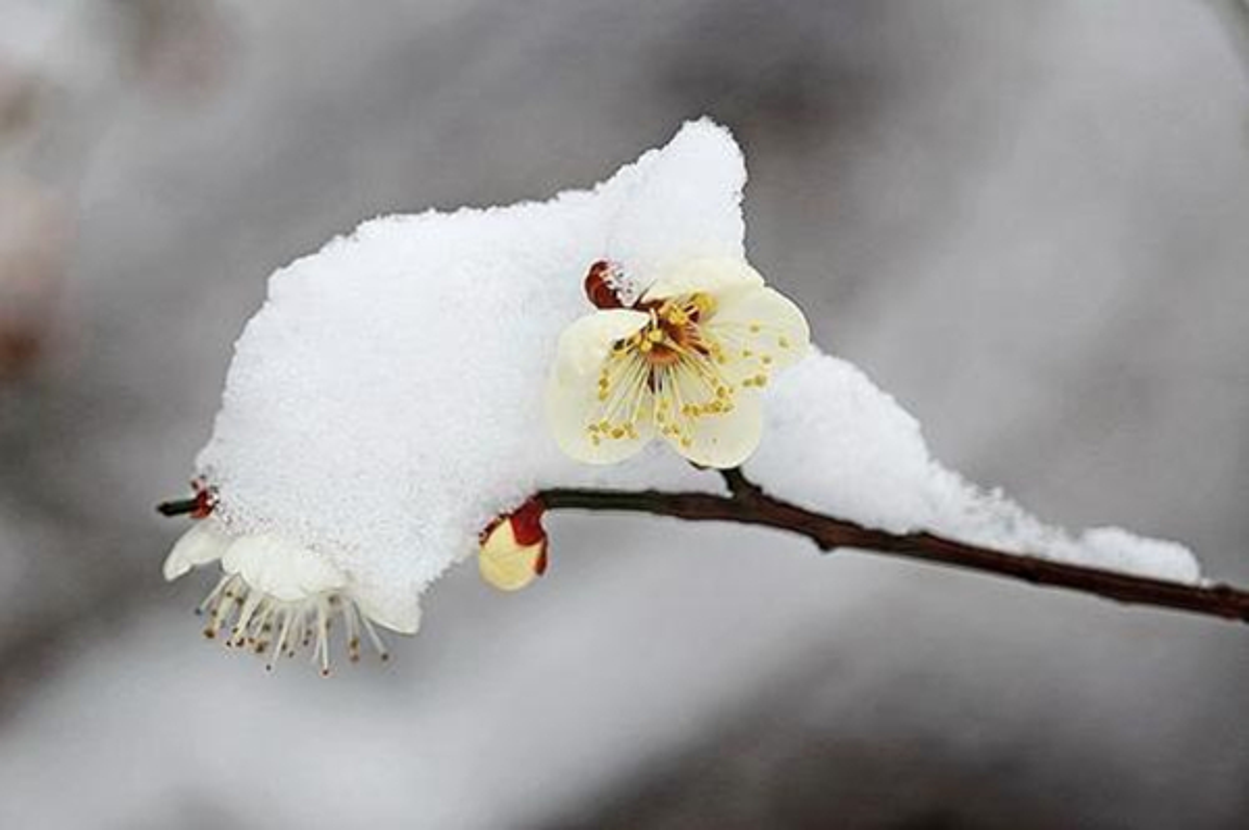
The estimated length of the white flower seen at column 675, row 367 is 2.5 centimeters.
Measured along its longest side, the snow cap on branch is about 9.2 centimeters.
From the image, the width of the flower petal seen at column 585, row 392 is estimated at 0.9 centimeters.
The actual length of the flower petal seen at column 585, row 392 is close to 1.4 centimeters.
